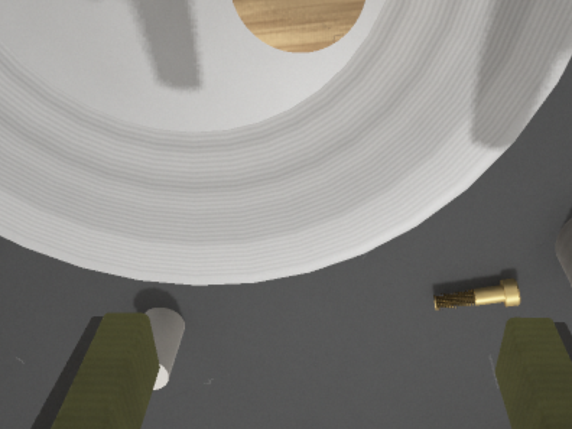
Operator: How far off is point (522, 252) from whoever took this picture, in cm? Roughly is fine.
Robot: ~19 centimeters.
Operator: Where along the depth axis is the cap @ (165, 340), counting from the camera, in cm? Roughly is fine.
Robot: ~21 centimeters.
Operator: Which has the larger depth value, point (543, 221) or point (425, 338)?
Robot: Point (425, 338).
Operator: What's the distance to the bolt @ (481, 296) from the camera position, in cm? Roughly is fine.
Robot: ~20 centimeters.
